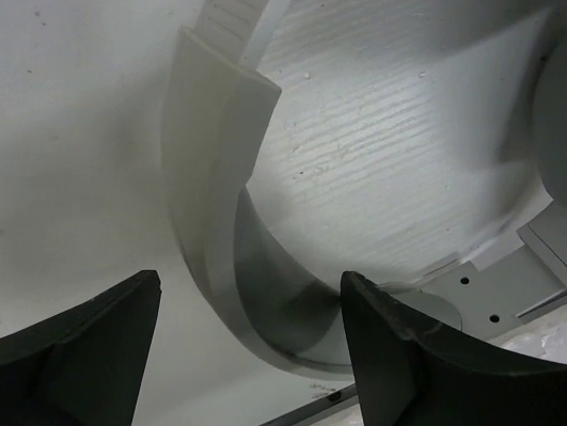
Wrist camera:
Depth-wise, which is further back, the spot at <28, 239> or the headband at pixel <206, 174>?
That's the spot at <28, 239>.
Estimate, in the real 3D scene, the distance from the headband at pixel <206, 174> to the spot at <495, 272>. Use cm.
Roughly 16.9 centimeters in a straight line.
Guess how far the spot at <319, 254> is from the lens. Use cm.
About 19.4 centimeters.
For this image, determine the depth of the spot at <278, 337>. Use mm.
Roughly 137 millimeters from the viewpoint.
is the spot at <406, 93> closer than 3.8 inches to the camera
no
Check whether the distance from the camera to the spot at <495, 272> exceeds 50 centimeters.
no
